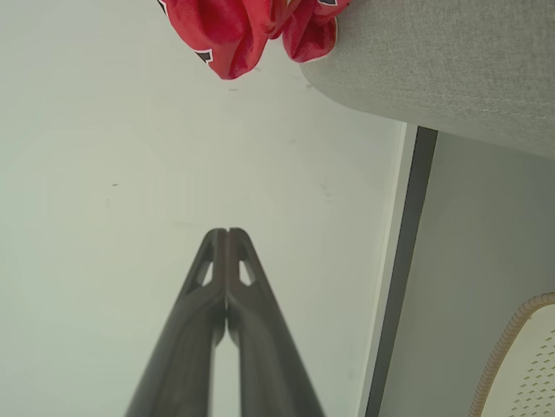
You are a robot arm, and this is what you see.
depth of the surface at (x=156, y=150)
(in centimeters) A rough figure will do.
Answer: Looks like 60 cm.
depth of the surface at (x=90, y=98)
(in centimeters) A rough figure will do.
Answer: Looks like 54 cm.
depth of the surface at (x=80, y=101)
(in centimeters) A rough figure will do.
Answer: Looks like 54 cm.
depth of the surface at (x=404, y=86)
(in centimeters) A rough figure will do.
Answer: Looks like 25 cm.
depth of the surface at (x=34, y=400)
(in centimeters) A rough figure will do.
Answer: Looks like 73 cm.
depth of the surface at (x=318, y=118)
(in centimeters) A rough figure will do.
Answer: Looks like 63 cm.
